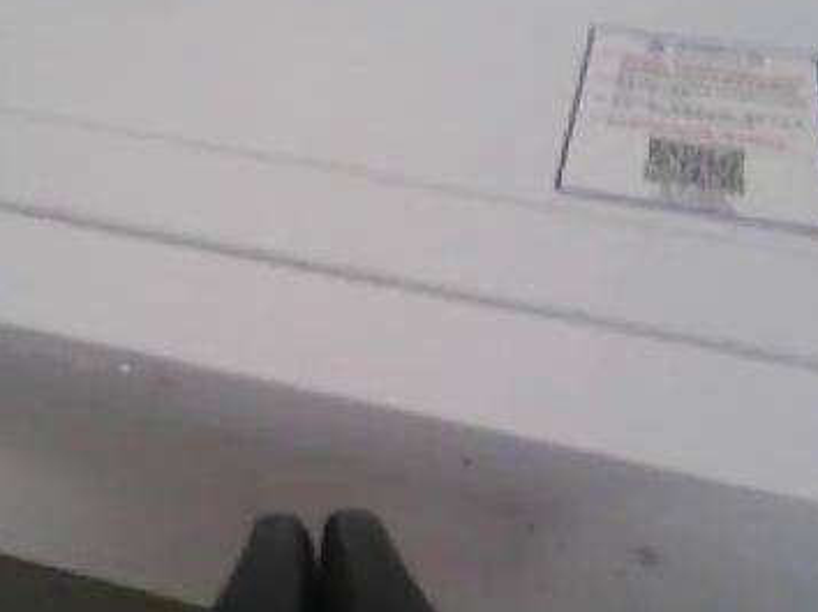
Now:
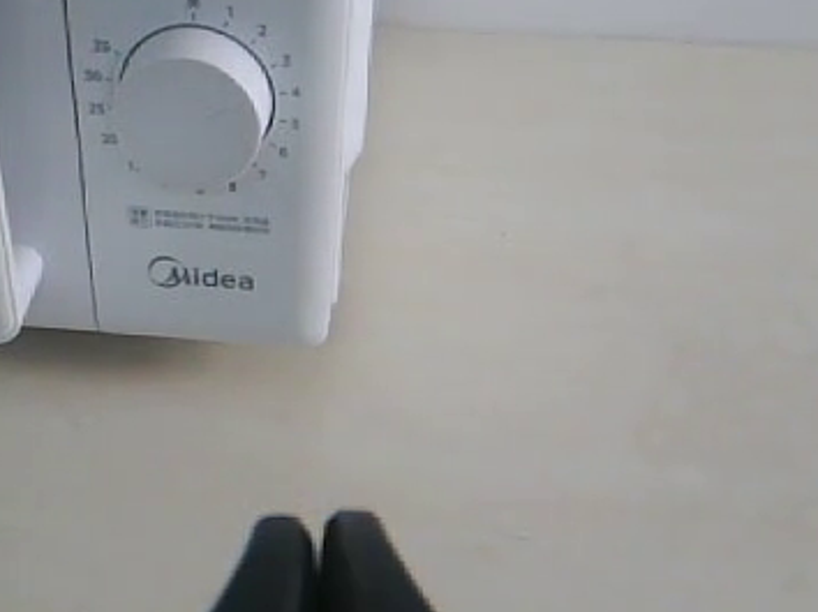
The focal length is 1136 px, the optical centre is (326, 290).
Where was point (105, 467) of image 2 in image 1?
out of view
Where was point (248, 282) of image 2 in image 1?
out of view
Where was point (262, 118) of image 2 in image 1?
out of view
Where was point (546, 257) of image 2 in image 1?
out of view
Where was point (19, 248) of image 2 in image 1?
out of view
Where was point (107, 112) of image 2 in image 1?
out of view
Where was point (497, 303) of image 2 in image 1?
out of view
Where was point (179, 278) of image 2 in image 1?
out of view
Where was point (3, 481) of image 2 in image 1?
out of view
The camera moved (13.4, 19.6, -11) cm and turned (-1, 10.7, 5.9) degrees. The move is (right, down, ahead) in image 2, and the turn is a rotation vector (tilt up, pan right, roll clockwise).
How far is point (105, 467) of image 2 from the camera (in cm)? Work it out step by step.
Same point in image 1: out of view, so can't triangulate
Depth ~ 36.9 cm
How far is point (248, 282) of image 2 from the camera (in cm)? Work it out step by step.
Same point in image 1: out of view, so can't triangulate
Depth ~ 37.4 cm
